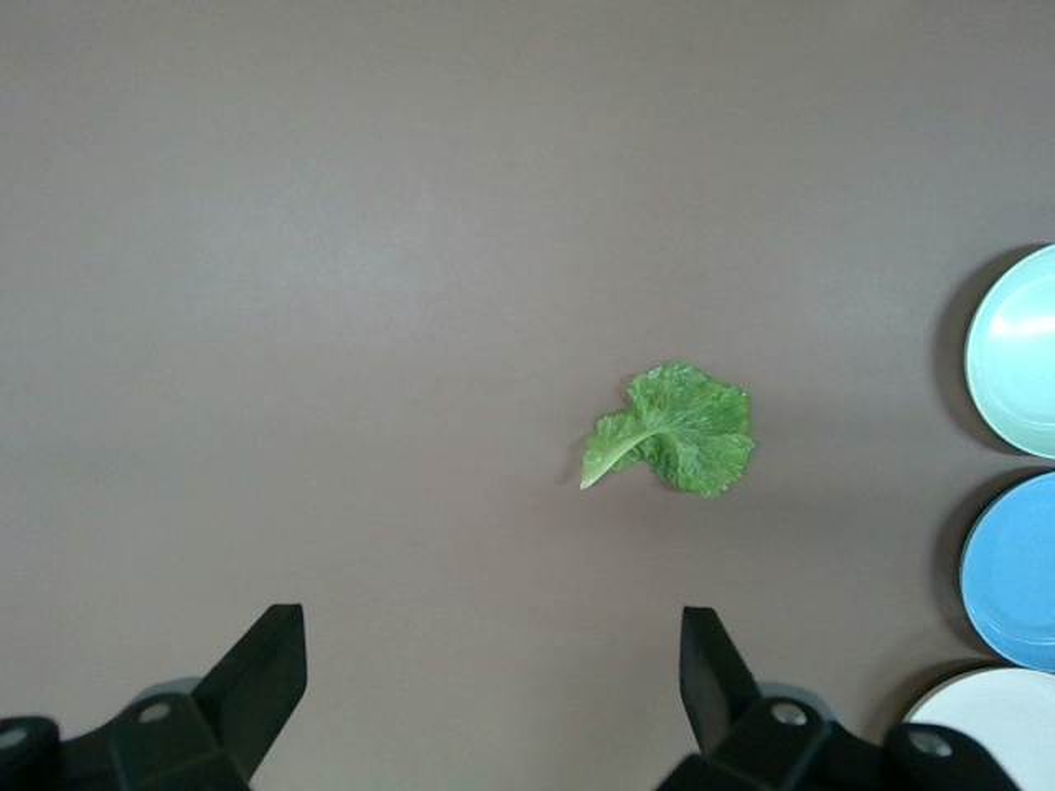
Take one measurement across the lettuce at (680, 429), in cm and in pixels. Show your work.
True size ~ 14.6 cm
Edge pixels: (595, 423), (750, 434)
Size in the image = sqrt((750 - 595)**2 + (434 - 423)**2) = 155 px
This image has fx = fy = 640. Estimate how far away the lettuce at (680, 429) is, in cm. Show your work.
Depth = focal length * true size / size in the image = 640 * 14.6 / 155 = 60.3 cm
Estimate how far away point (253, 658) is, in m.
0.126
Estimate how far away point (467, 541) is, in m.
0.629
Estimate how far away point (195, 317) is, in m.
0.609
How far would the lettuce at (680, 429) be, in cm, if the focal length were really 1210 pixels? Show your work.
Depth = focal length * true size / size in the image = 1210 * 14.6 / 155 = 114.0 cm
